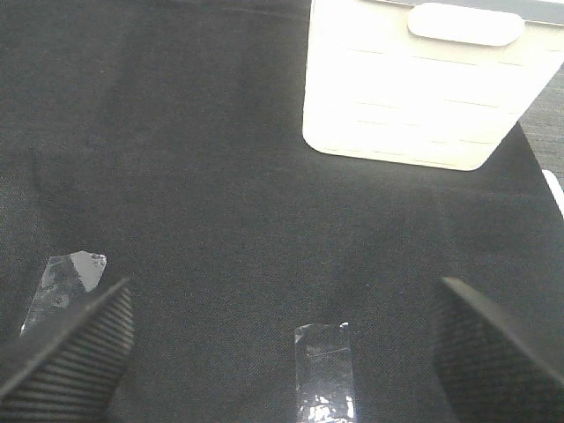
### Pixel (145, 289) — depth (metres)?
0.379

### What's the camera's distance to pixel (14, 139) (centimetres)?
47.1

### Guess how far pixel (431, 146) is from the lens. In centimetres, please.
47.9

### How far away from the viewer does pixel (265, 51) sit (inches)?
24.2

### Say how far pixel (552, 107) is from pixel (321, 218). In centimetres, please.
39.4

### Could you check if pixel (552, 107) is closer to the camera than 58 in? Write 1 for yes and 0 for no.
1

